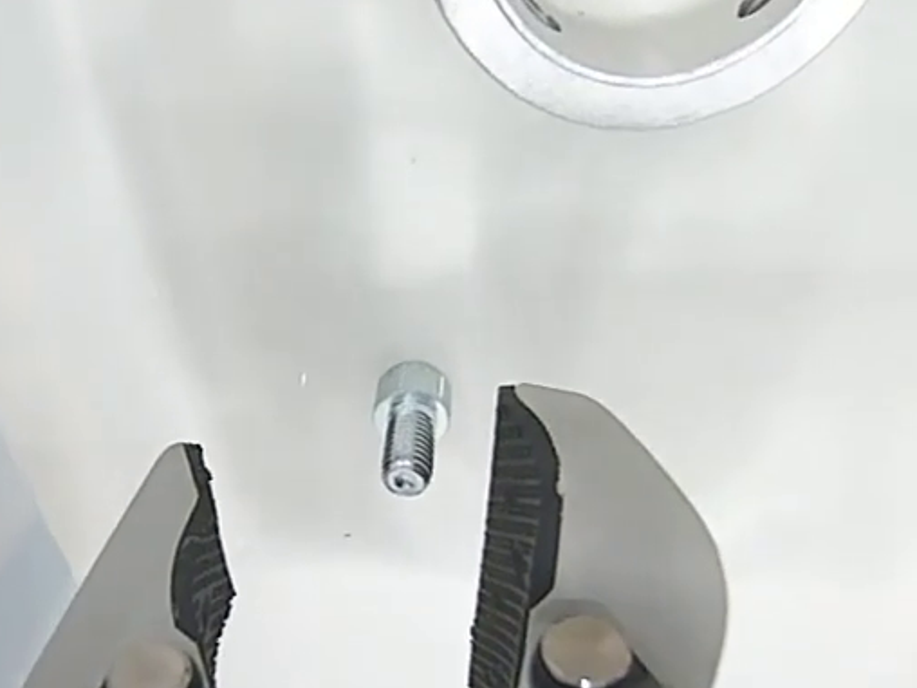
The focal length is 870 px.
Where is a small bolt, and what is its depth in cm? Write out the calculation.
Position in the image: (407, 427)
Endpoints: (397, 494), (419, 361)
Apparent span = sqrt((419 - 397)^2 + (494 - 361)^2) = 135 px
True span ≈ 2.2 cm
Distance from the camera = focal length * true span / apparent span = 870 * 2.2 / 135 = 14.2 cm
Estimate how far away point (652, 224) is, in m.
0.118
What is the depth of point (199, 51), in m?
0.107
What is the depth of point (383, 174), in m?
0.116
